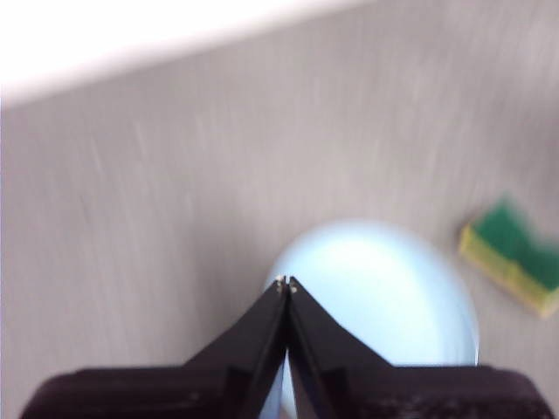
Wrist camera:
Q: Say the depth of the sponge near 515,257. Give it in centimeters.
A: roughly 41.0 centimeters
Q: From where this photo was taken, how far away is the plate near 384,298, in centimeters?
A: roughly 39.3 centimeters
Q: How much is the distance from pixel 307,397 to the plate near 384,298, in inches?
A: roughly 12.7 inches
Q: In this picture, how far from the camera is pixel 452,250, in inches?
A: roughly 16.8 inches
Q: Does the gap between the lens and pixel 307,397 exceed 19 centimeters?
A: no
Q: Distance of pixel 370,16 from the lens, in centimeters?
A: roughly 68.2 centimeters
